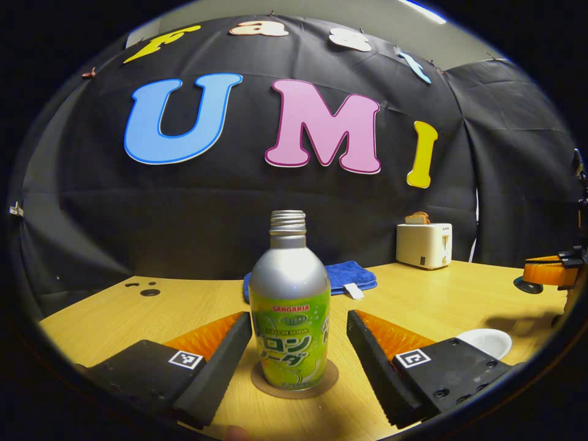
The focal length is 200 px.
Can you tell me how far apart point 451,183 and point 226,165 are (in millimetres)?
897

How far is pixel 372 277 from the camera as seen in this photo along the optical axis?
0.474m

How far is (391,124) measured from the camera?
21.51 inches

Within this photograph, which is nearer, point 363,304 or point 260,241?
point 363,304

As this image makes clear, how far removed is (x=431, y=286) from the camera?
0.409m

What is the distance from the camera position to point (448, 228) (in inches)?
21.37

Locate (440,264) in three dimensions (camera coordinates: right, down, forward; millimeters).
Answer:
(524, 176, 540)

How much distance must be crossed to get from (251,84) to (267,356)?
2.045ft

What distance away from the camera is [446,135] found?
602 mm

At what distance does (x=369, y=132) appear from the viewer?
0.525 meters

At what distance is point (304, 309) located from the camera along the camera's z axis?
0.117 metres

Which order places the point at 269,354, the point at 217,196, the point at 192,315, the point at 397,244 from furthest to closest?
the point at 397,244 > the point at 217,196 > the point at 192,315 > the point at 269,354

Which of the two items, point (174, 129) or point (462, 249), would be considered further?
point (462, 249)

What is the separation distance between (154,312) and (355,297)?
17.52 inches

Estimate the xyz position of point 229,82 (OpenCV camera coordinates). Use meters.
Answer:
(-0.178, -0.427, 0.384)

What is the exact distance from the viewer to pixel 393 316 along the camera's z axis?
0.290 metres

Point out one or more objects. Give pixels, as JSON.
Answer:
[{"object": "round coaster", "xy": [329, 380]}]

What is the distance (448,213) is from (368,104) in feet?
2.001
